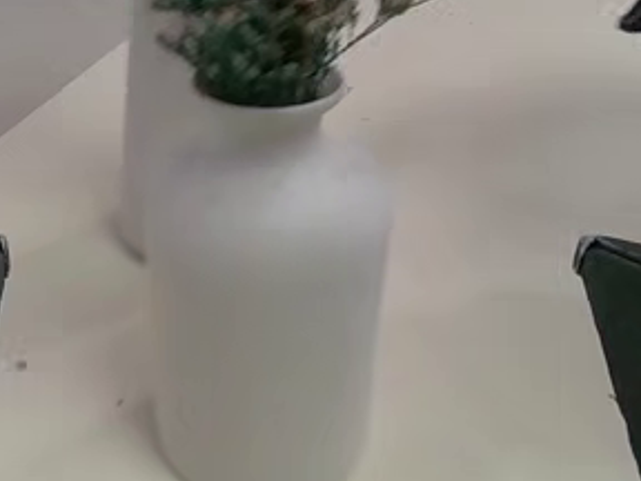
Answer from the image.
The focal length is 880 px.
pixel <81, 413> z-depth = 317 millimeters
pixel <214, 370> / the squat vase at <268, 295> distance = 31 millimeters
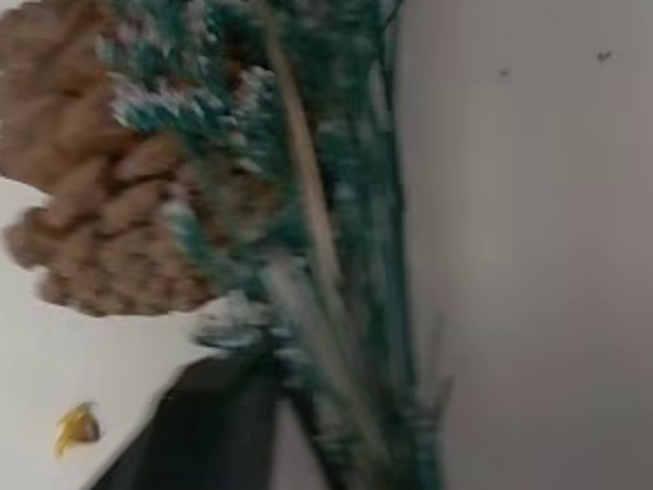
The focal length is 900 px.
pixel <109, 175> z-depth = 104 millimeters
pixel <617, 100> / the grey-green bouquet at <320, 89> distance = 45 millimeters
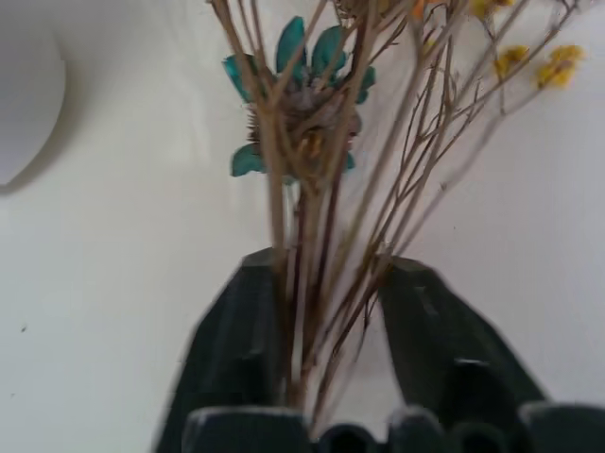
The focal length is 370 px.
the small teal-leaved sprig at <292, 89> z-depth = 91 millimeters
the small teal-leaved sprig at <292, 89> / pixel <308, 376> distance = 73 millimeters
